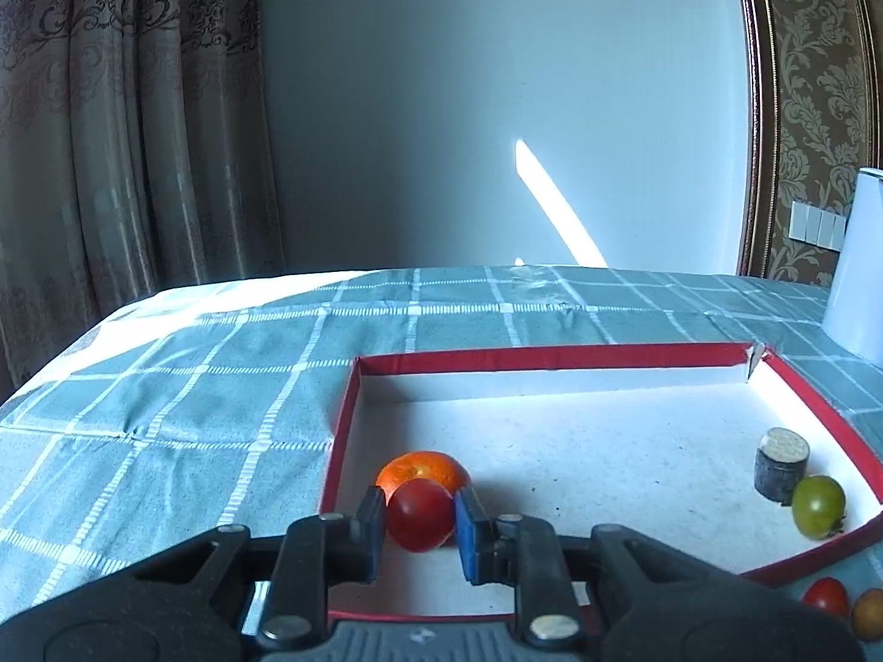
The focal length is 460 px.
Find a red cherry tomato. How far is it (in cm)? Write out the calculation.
Pixel: (419, 507)
Edges: (420, 478), (420, 552)
Size in pixels = 552 - 478 = 74 px
True size ≈ 2.8 cm
Depth = focal length * true size / size in pixels = 460 * 2.8 / 74 = 17.4 cm
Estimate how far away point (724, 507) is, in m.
0.203
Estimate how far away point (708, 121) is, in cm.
76.3
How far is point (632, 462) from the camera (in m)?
0.241
